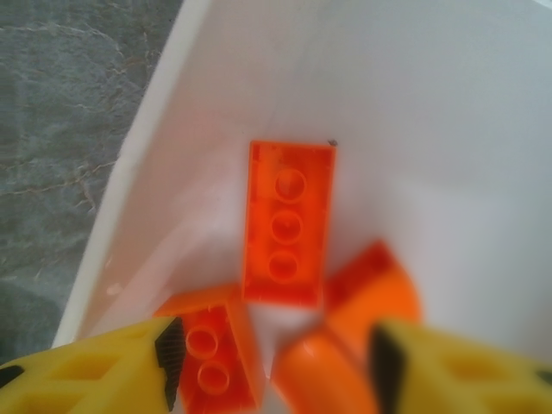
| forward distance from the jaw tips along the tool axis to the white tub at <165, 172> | 2.6 in |
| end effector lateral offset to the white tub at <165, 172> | left: 1.9 in |
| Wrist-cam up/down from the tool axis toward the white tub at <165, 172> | up |
